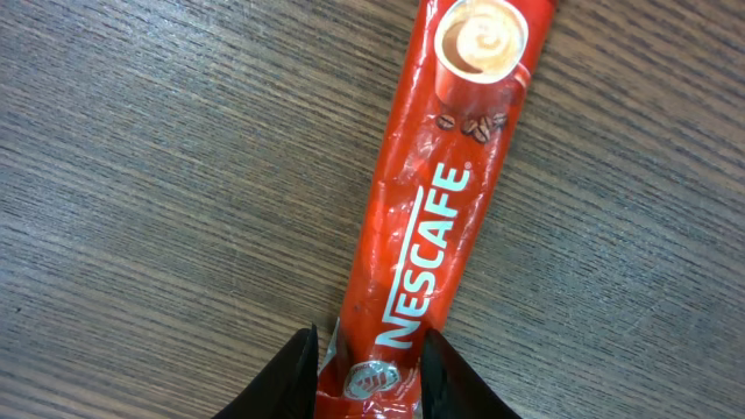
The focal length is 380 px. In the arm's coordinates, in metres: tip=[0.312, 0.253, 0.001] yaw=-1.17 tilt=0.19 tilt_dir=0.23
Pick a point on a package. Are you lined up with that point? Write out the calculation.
Package: at (477, 36)
Spot straight below the gripper: (368, 347)
Gap right in the picture: about 0.021 m
Gap up in the picture: about 0.073 m
Picture right, in the arm's axes = (cos(yaw), sin(yaw)) = (cos(-1.17), sin(-1.17)) = (0.390, -0.921)
Picture up, in the arm's axes = (-sin(yaw), cos(yaw)) = (0.921, 0.390)
Move = gap right * picture right + gap up * picture up = 0.021 * (0.390, -0.921) + 0.073 * (0.921, 0.390) = (0.075, 0.009) m
Goal = tip + move = (0.312, 0.253) + (0.075, 0.009) = (0.387, 0.262) m
Distance to move = sqrt(0.075^2 + 0.009^2) = 0.076 m
Lined up (within 0.02 m)? 0.076 >= 0.02, so no
